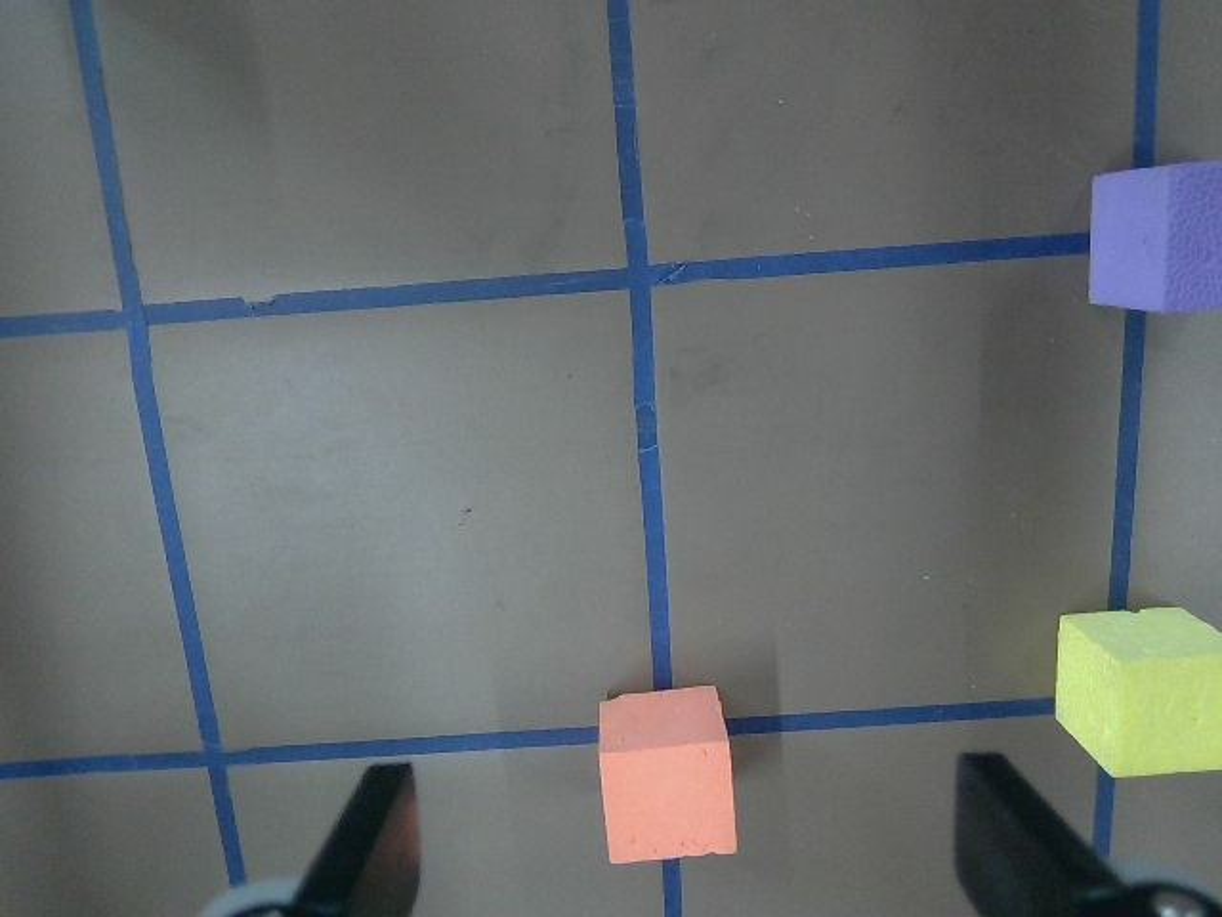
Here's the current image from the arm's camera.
the block at (663, 744) real width: 2.4 inches
